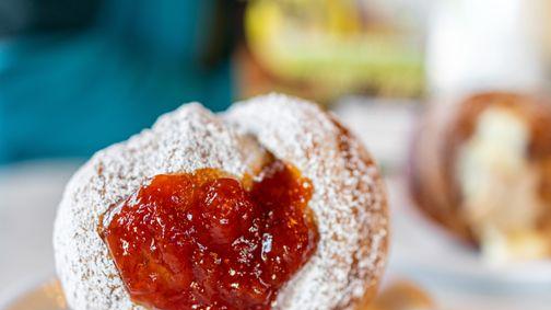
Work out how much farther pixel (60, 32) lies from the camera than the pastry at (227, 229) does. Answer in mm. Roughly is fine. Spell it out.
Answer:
four hundred one millimetres
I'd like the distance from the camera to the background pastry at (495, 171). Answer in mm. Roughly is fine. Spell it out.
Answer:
five hundred sixty millimetres
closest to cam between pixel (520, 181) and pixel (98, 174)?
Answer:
pixel (98, 174)
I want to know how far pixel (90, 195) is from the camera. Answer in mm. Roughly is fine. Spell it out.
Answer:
three hundred seventy-five millimetres
